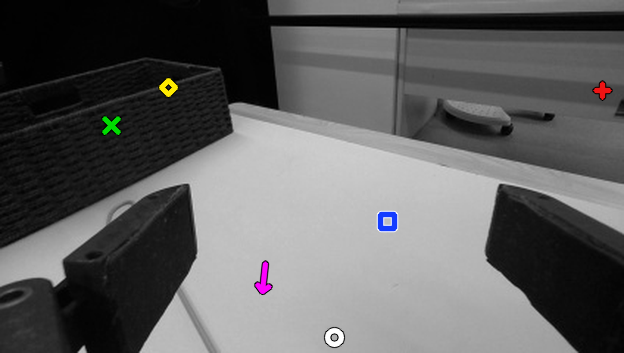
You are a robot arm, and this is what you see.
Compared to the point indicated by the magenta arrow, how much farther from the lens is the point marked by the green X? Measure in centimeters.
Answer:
13.7 cm
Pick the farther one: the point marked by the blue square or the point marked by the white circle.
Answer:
the point marked by the blue square
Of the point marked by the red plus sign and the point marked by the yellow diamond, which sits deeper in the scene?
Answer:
the point marked by the red plus sign
